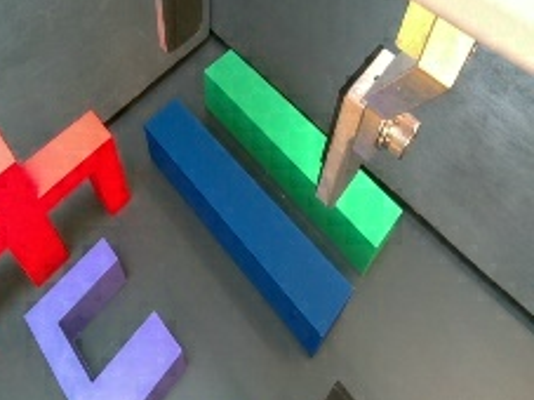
Which of the blue block at pixel (306, 292) or the green bar sits with a smaller gap to the image's lower border?
the blue block

Which of the blue block at pixel (306, 292) or the green bar survives longer if the picture is cropped downward from its top?
the blue block

